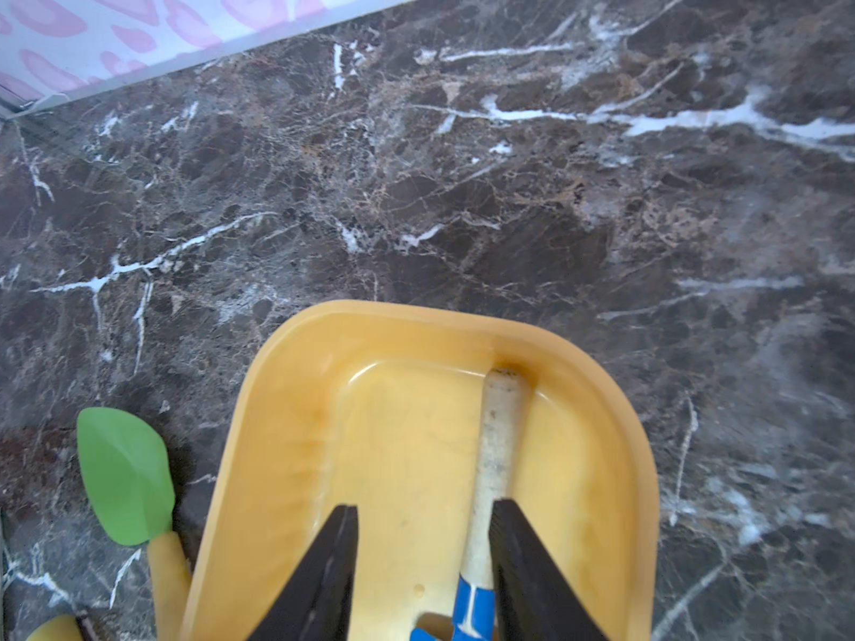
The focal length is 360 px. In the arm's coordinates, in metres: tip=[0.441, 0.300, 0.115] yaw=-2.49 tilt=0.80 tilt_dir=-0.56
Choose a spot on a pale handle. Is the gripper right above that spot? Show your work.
Pale handle: at (499, 432)
Where the gripper would land: (474, 486)
Error right in the picture ≈ 0.013 m
Error up in the picture ≈ 0.022 m
Picture right, in the arm's axes = (cos(yaw), sin(yaw)) = (cos(-2.49), sin(-2.49)) = (-0.795, -0.606)
Picture up, in the arm's axes = (-sin(yaw), cos(yaw)) = (0.606, -0.795)
Move = error right * picture right + error up * picture up = 0.013 * (-0.795, -0.606) + 0.022 * (0.606, -0.795) = (0.003, -0.025) m
Goal = tip + move = (0.441, 0.300) + (0.003, -0.025) = (0.444, 0.275) m
Distance to move = sqrt(0.003^2 + (-0.025)^2) = 0.025 m
Lined up (within 0.02 m)? 0.025 >= 0.02, so no
